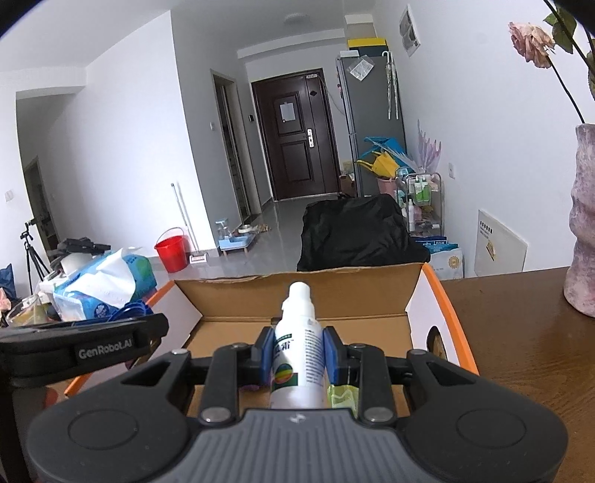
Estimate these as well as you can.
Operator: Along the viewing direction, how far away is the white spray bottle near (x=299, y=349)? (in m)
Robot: 0.118 m or so.
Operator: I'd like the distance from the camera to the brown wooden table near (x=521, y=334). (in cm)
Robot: 23.4 cm from the camera.
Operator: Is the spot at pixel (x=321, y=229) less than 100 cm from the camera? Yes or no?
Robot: no
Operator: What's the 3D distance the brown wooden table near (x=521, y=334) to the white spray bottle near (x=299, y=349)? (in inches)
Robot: Estimated: 11.1 in.
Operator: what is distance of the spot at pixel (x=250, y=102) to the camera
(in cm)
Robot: 380.3 cm from the camera.
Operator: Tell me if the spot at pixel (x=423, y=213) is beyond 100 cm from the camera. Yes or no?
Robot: yes
